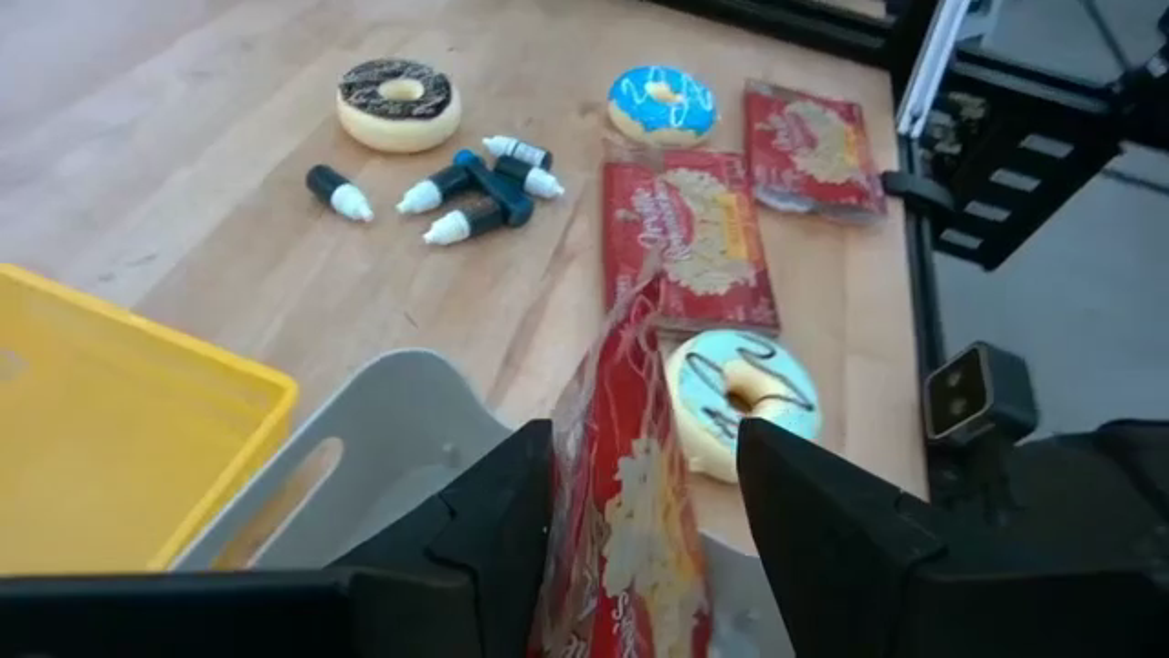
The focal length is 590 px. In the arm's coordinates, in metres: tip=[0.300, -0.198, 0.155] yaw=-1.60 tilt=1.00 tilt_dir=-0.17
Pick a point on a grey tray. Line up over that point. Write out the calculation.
Grey tray: at (347, 465)
Spot straight below the gripper: (643, 438)
Offset right in the image ≈ -0.076 m
Offset up in the image ≈ 0.045 m (measured parallel to the ground, though from here the point appears below the landing spot)
Image right, in the arm's axes = (cos(yaw), sin(yaw)) = (cos(-1.60), sin(-1.60)) = (-0.029, -1.000)
Image up, in the arm's axes = (-sin(yaw), cos(yaw)) = (1.000, -0.029)
Move = offset right × image right + offset up × image up = -0.076 × (-0.029, -1.000) + 0.045 × (1.000, -0.029) = (0.047, 0.075) m
Goal = tip + move = (0.300, -0.198) + (0.047, 0.075) = (0.347, -0.123) m
Distance to move = √(0.047² + 0.075²) = 0.089 m
Lined up already (within 0.02 m)? 0.089 ≥ 0.02, so no
